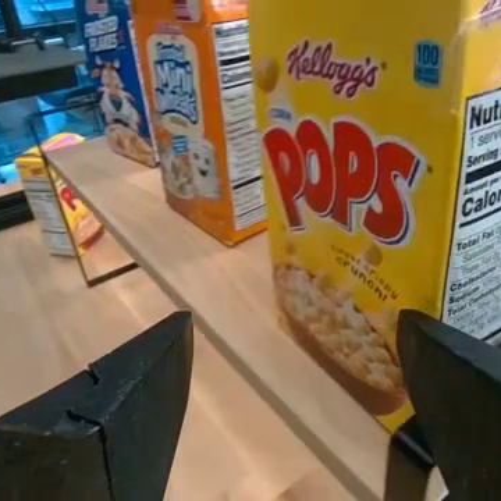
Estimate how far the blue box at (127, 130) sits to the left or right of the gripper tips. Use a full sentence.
Taken left-right from the claw, the blue box at (127, 130) is located 11.0 centimeters to the left.
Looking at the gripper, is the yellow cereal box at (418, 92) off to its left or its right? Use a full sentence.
The yellow cereal box at (418, 92) is positioned to the gripper's right.
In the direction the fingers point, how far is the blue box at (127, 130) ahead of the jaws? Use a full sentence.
The forward offset of the blue box at (127, 130) from the gripper's fingertips along the gripper's pointing direction is 25.6 centimeters.
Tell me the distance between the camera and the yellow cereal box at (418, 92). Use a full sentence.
The camera sees the yellow cereal box at (418, 92) at a depth of 9.3 centimeters.
